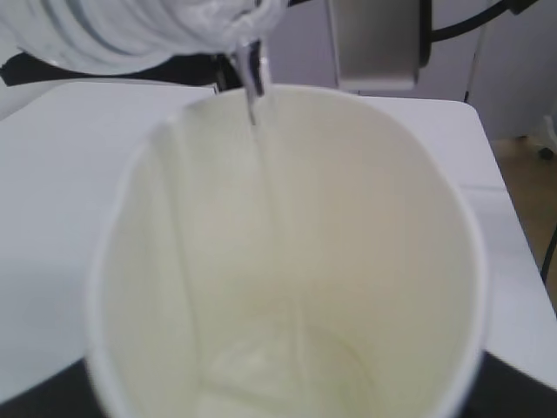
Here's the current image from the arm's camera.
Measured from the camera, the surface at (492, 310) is 28.9 centimetres away.
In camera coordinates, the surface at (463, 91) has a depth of 164.3 centimetres.
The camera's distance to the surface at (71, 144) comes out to 49.6 centimetres.
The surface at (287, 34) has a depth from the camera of 147.6 centimetres.
